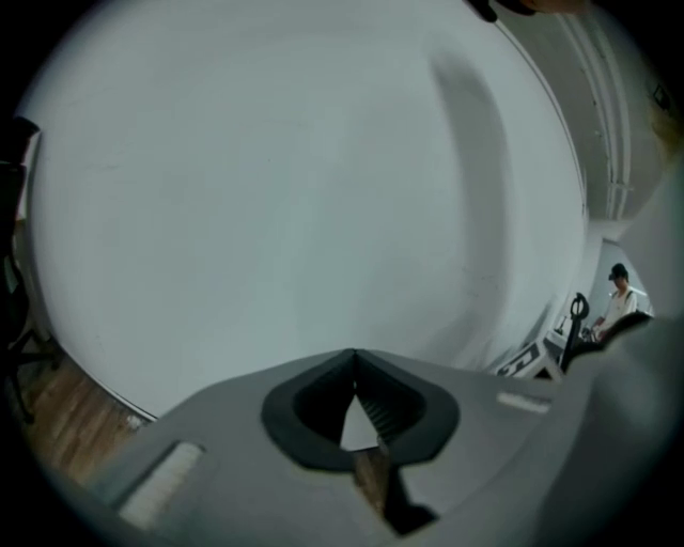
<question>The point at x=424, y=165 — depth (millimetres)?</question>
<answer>about 234 millimetres</answer>
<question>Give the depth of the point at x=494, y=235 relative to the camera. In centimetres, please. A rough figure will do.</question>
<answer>about 28 centimetres</answer>
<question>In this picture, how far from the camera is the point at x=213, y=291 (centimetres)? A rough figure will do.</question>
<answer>about 19 centimetres</answer>
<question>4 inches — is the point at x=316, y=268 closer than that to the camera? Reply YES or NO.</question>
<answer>NO</answer>
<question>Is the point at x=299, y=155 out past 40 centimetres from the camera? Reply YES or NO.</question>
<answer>NO</answer>
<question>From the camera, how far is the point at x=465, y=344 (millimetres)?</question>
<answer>about 339 millimetres</answer>
